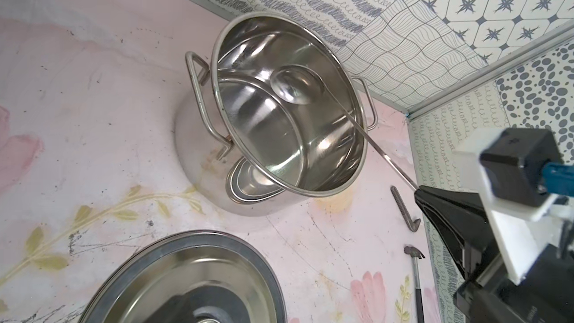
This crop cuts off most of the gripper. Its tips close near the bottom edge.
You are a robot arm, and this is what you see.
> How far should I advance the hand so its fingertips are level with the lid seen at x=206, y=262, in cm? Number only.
23.6
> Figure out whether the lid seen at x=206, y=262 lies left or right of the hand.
left
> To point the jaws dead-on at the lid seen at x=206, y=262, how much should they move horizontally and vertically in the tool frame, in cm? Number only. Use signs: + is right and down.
-17.4, 23.7
